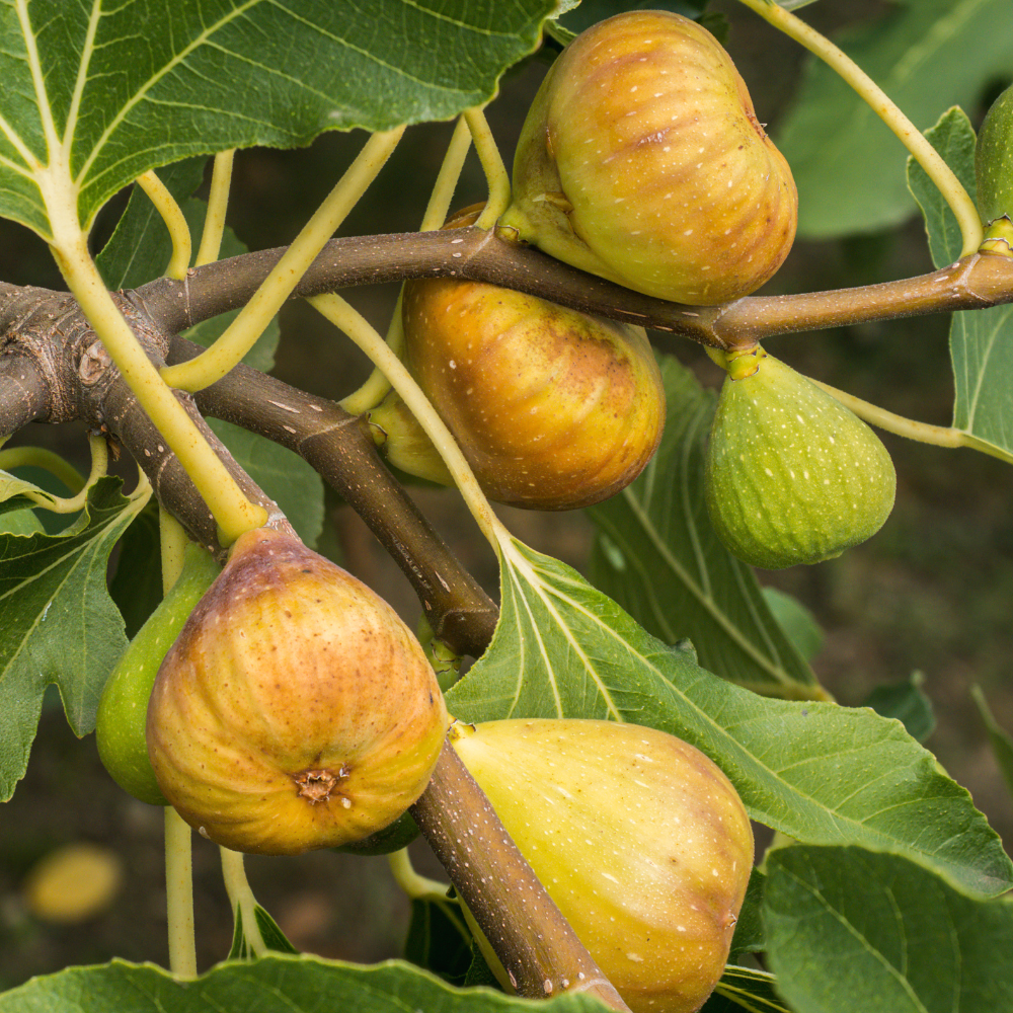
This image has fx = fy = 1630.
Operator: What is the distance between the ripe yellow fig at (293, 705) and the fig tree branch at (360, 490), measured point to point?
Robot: About 87 millimetres, straight-line.
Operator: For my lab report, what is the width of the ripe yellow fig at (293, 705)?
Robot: Best guess: 49 millimetres.
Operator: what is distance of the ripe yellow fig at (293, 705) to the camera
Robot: 246 millimetres, roughly.
